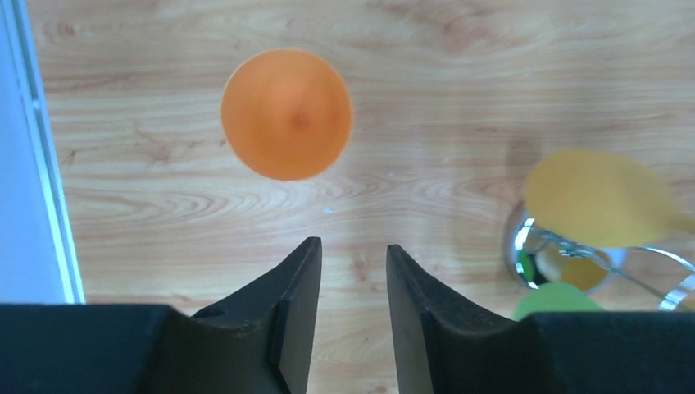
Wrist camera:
Euclidean distance to the orange cup from fingertips:
132 millimeters
